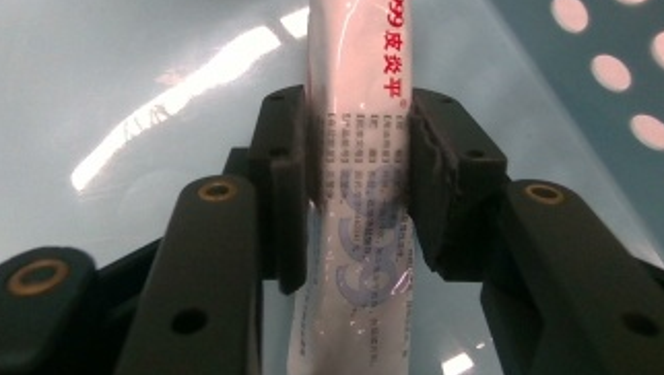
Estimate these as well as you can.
the ointment tube at pixel (361, 108) depth value: 9 centimetres
true distance the spot at pixel (116, 235) to the ointment tube at pixel (361, 108): 7 centimetres
the spot at pixel (450, 324) range from camera: 11 centimetres
